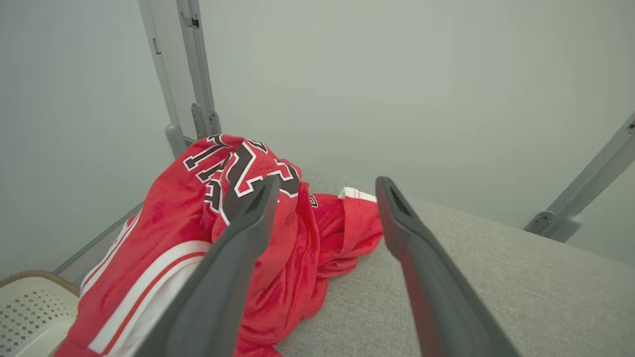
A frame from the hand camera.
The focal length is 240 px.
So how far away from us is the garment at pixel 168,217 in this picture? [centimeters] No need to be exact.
Depth: 21 centimeters.
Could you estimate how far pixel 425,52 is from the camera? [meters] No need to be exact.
The depth is 0.48 meters.
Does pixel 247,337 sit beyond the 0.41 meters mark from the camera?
No.
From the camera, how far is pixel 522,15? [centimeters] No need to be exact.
39 centimeters.
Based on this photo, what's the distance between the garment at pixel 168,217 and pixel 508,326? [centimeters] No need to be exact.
Approximately 33 centimeters.
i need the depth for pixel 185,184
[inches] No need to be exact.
Around 10 inches.
